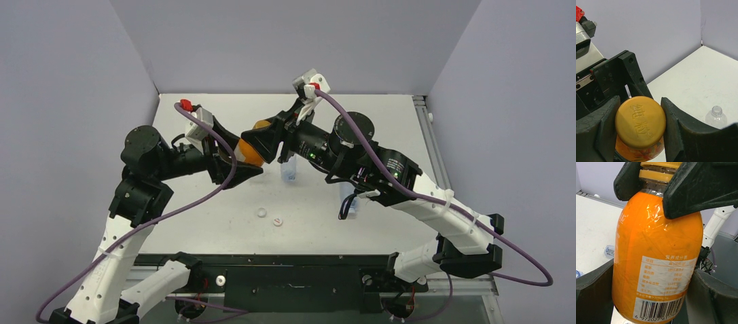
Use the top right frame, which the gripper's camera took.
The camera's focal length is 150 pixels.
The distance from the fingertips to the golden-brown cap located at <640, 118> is 4.1 centimetres.
